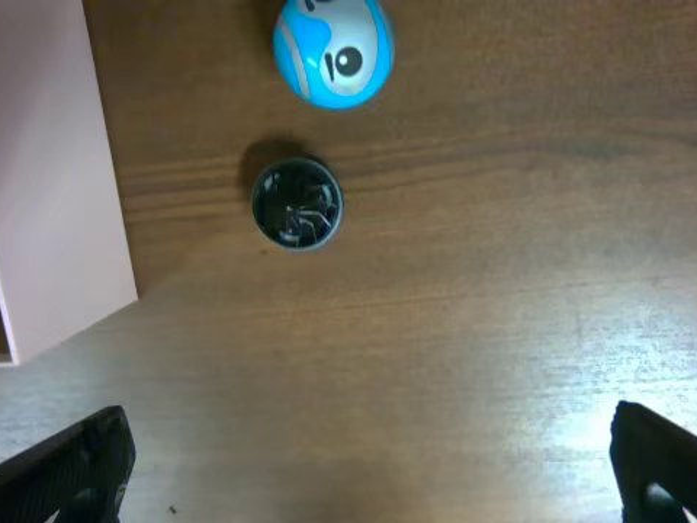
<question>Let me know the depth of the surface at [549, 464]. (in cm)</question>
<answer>31.3 centimetres</answer>
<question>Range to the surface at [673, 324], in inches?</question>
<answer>11.1 inches</answer>
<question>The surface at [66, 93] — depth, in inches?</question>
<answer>10.0 inches</answer>
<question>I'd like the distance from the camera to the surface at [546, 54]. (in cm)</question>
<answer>25.6 centimetres</answer>
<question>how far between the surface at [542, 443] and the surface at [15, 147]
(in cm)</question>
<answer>34.4 centimetres</answer>
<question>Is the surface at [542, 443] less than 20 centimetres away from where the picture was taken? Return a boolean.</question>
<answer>false</answer>
